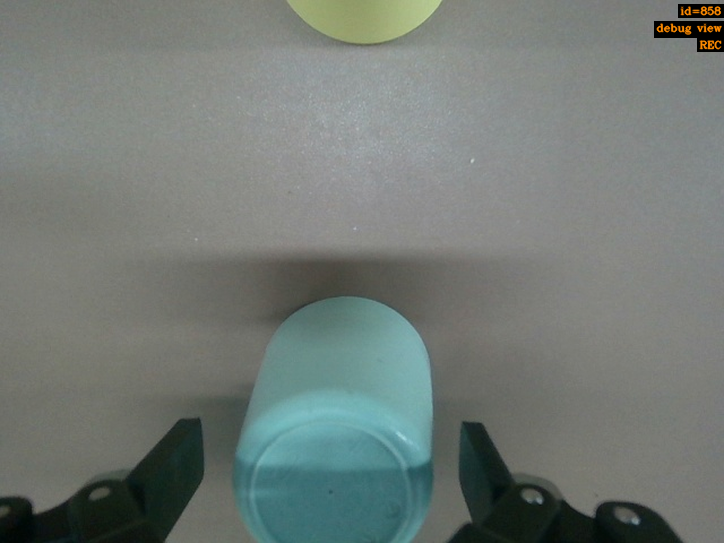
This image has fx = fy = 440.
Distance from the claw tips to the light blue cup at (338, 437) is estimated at 52mm.
